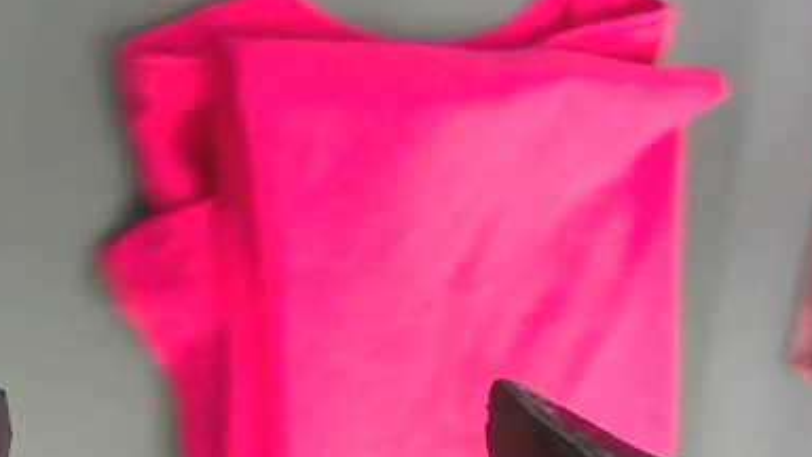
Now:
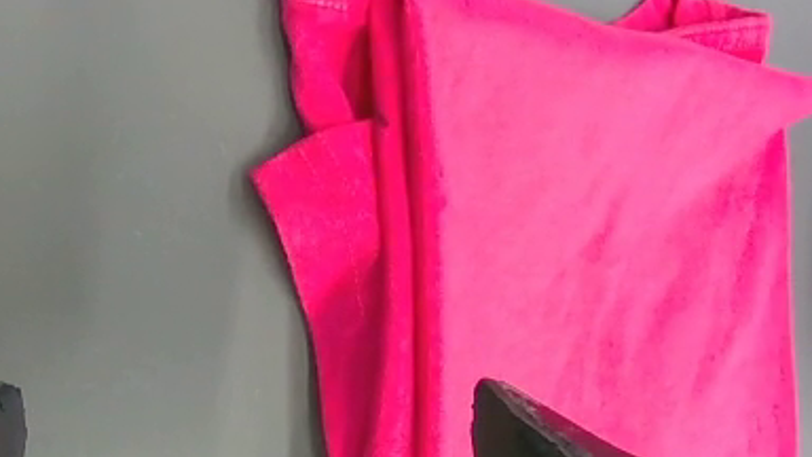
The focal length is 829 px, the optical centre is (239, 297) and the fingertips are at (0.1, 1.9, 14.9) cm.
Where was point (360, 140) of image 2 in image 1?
[205, 218]
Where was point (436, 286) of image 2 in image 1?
[282, 348]
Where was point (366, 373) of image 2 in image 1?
[220, 424]
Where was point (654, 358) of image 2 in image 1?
[522, 366]
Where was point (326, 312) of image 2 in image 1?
[182, 370]
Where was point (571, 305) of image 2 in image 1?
[433, 333]
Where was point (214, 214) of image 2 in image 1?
[67, 293]
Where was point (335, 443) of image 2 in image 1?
out of view
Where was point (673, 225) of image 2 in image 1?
[551, 234]
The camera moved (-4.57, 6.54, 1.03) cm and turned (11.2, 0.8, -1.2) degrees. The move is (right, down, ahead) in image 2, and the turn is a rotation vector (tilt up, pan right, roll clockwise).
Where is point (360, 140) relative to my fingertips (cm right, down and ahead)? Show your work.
In image 1: (205, 218)
Lens distortion: small
Corrected for the turn = (205, 218) rotated by (-11.2, -0.8, 1.2) degrees = (193, 380)
Parallax in y = 380 − 140 = 240 px
Pixels from centre = 380 − 297 = 83 px
Depth = (focal length × move down − pixels from centre × move ahead) ÷ parallax = (829 × 6.54 − 83 × 1.03) ÷ 240 = (5421.66 − 85.49) ÷ 240 = 5336.17 ÷ 240 = 22.2 cm
Right of the camera = (x − centre x) × depth ÷ focal length = (360 − 239) × 22.2 ÷ 829 = 3.2 cm
Down from the camera = (y − centre y) × depth ÷ focal length = (140 − 297) × 22.2 ÷ 829 = -4.2 cm
From the fingertips = (right, down, depth) − fingertips = (3.2, -4.2, 22.2) − (0.1, 1.9, 14.9) = (3.1, -6.1, 7.3) cm
Between the fingers? no
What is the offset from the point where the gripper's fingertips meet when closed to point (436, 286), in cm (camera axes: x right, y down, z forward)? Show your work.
In image 1: (282, 348)
Lens distortion: small
Corrected for the turn = (282, 348) rotated by (-11.2, -0.8, 1.2) degrees = (269, 516)
Parallax in y = 516 − 286 = 230 px
Pixels from centre = 516 − 297 = 219 px
Depth = (focal length × move down − pixels from centre × move ahead) ÷ parallax = (829 × 6.54 − 219 × 1.03) ÷ 230 = (5421.66 − 225.57) ÷ 230 = 5196.09 ÷ 230 = 22.6 cm
Right of the camera = (x − centre x) × depth ÷ focal length = (436 − 239) × 22.6 ÷ 829 = 5.4 cm
Down from the camera = (y − centre y) × depth ÷ focal length = (286 − 297) × 22.6 ÷ 829 = -0.3 cm
From the fingertips = (right, down, depth) − fingertips = (5.4, -0.3, 22.6) − (0.1, 1.9, 14.9) = (5.3, -2.2, 7.7) cm
Between the fingers? no
